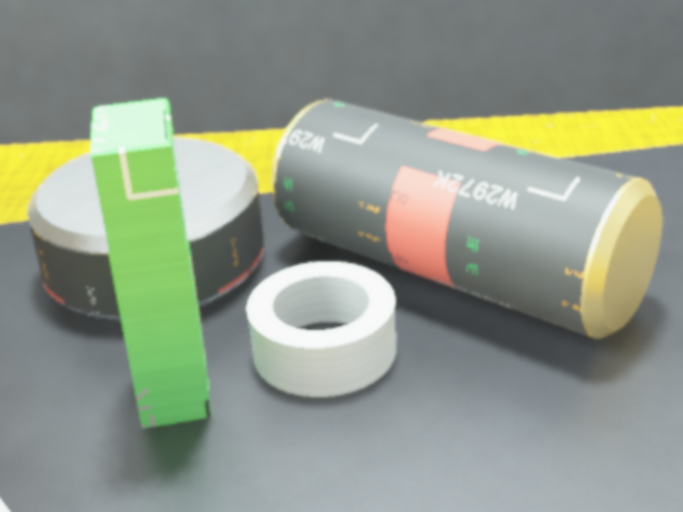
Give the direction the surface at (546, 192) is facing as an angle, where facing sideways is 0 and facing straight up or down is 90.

65°

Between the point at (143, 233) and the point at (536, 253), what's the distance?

12.1 centimetres

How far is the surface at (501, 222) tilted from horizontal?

56°

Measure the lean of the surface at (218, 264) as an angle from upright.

0°

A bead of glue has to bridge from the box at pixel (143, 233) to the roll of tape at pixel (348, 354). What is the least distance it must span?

1.6 centimetres

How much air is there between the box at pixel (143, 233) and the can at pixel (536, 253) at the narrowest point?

6.2 centimetres

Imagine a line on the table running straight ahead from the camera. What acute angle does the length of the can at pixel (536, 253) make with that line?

50°

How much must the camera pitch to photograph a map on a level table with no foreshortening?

58°

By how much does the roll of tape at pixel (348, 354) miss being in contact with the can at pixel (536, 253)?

1.4 centimetres

